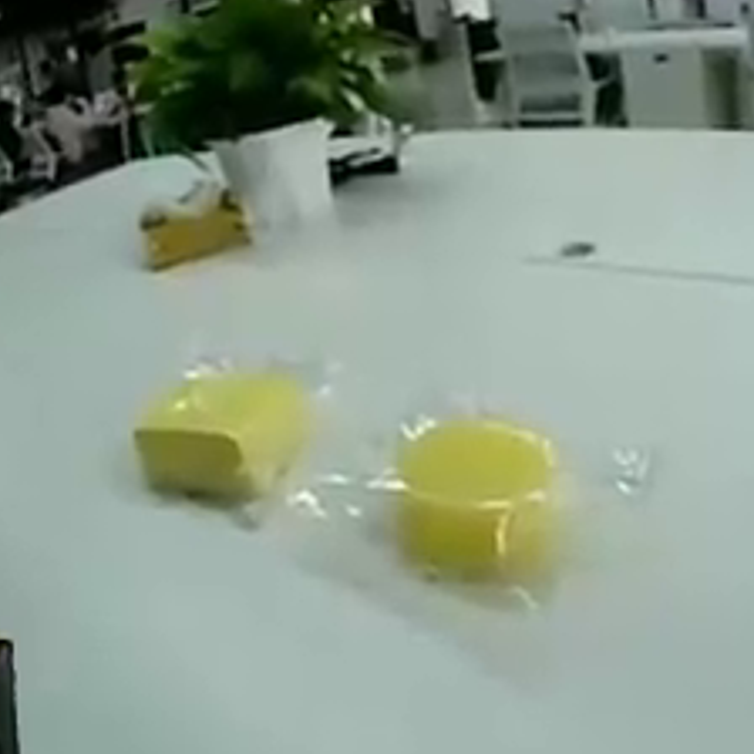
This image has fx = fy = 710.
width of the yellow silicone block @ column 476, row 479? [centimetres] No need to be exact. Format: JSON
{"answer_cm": 7}
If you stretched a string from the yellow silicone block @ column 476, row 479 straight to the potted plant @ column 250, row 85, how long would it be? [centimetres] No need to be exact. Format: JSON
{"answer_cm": 65}
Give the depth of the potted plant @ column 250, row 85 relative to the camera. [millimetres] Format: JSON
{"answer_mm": 809}
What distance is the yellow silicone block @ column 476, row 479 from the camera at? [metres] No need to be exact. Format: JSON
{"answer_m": 0.31}
